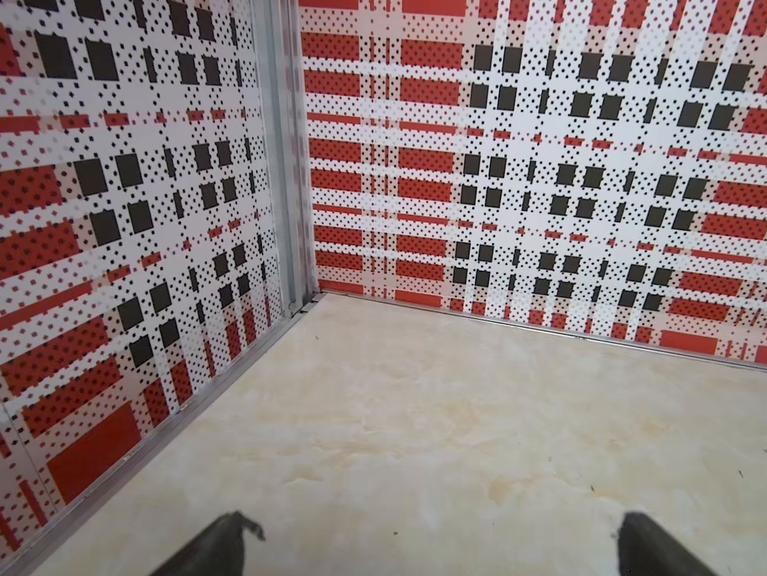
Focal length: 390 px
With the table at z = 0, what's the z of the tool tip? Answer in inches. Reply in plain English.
I'd estimate 5.6 inches.
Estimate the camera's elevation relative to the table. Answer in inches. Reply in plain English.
It's 9.1 inches up.
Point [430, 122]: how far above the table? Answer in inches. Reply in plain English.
It's 8.4 inches up.
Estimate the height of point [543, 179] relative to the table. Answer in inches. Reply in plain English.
Its height is 6.4 inches.
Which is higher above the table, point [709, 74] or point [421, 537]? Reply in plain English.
It's point [709, 74].
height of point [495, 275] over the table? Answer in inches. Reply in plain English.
Its height is 1.7 inches.
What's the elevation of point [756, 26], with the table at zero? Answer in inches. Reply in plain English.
It's 11.9 inches up.
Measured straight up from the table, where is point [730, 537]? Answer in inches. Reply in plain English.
It's 0.0 inches up.
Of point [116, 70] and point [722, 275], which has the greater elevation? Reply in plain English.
Point [116, 70] is higher.
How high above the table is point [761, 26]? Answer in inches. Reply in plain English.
Its height is 11.9 inches.
